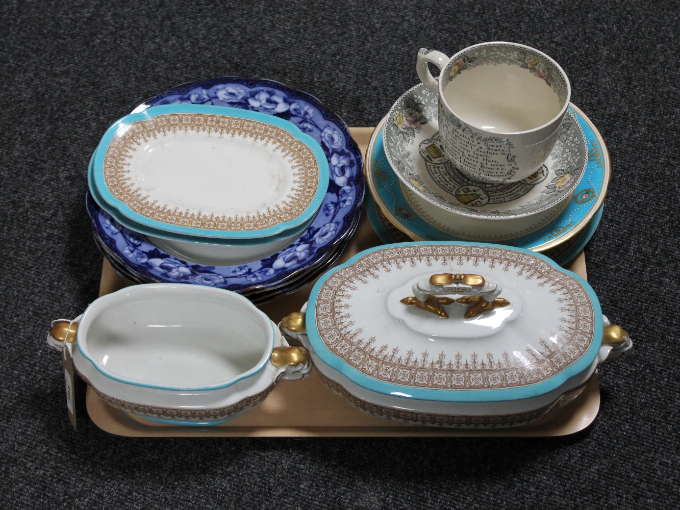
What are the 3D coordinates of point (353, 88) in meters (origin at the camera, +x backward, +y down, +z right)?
(-1.08, -0.26, 0.02)

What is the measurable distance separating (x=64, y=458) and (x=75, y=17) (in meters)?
0.72

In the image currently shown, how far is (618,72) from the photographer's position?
3.55ft

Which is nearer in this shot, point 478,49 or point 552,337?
point 552,337

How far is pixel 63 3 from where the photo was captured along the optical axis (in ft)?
3.80

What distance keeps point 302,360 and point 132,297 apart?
7.0 inches

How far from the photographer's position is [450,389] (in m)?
0.56

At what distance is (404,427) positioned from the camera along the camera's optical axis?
2.28 feet

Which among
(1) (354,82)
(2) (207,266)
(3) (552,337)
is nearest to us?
(3) (552,337)

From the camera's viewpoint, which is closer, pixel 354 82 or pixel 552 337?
pixel 552 337

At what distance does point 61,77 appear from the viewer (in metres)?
1.09

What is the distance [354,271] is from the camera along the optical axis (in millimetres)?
615

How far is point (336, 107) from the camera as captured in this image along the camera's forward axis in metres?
1.07

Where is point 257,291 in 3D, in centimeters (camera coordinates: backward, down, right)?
(-68, 4, -8)

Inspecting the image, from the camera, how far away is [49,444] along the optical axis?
806 millimetres

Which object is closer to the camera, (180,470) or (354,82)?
(180,470)

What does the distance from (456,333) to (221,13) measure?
2.61ft

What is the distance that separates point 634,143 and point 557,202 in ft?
1.44

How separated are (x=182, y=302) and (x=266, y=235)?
0.11 m

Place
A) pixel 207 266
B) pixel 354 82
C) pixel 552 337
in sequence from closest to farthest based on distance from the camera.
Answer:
pixel 552 337
pixel 207 266
pixel 354 82

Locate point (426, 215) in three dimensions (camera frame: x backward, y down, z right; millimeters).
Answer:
(-705, -40, 88)

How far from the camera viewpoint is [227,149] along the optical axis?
0.77m

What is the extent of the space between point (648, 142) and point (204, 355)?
2.37 feet
